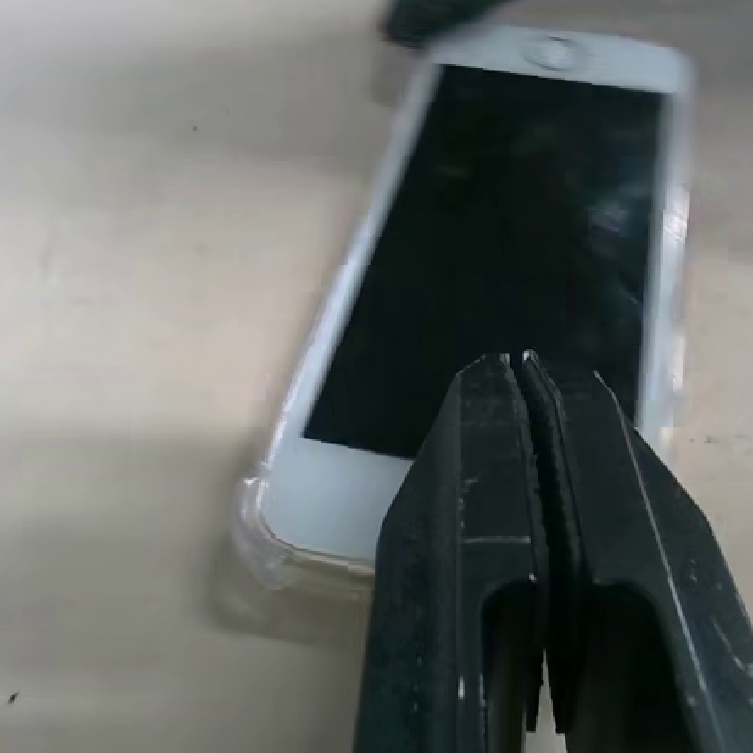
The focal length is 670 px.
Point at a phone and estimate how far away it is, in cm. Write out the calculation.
Position in the image: (552, 211)
Edges: (344, 264), (673, 401)
Apparent size = √((673 - 344)² + (401 - 264)²) = 356 px
Actual size ≈ 6.2 cm
Distance = focal length × actual size / apparent size = 670 × 6.2 / 356 = 11.7 cm
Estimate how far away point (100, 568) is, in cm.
9.8
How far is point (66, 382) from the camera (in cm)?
11.7
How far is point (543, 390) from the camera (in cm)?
8.2
